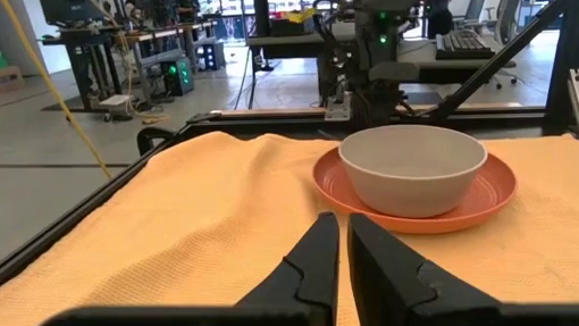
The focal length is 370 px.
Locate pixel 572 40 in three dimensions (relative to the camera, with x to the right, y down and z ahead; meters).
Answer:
(0.511, -0.222, 0.630)

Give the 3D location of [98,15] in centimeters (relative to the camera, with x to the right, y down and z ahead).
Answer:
(-205.7, -159.4, 408.3)

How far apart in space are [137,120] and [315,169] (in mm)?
4095

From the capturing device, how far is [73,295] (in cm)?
34.4

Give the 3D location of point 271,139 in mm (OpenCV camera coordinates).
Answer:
(-30, -43, 661)

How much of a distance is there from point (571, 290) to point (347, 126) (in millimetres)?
496

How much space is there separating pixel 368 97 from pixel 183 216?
11.49 inches

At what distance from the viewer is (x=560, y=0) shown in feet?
2.02

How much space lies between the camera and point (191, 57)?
536.2cm

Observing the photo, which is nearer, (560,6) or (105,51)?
(560,6)

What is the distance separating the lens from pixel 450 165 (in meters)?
0.46

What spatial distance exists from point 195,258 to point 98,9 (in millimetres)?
4372

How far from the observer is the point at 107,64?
15.347 feet

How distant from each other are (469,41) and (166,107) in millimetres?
3873

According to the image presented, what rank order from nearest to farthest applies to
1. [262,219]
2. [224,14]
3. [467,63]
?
[262,219], [467,63], [224,14]

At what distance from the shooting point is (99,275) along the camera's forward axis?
0.37 metres

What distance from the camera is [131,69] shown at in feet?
15.59

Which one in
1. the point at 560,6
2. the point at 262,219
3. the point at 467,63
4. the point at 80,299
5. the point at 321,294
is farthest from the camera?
the point at 467,63

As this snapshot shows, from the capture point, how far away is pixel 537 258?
0.33 m

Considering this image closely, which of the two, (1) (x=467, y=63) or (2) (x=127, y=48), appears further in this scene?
(2) (x=127, y=48)

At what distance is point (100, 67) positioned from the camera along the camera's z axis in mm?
4639

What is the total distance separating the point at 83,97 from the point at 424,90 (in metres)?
4.54

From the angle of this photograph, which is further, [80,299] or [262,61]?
[262,61]
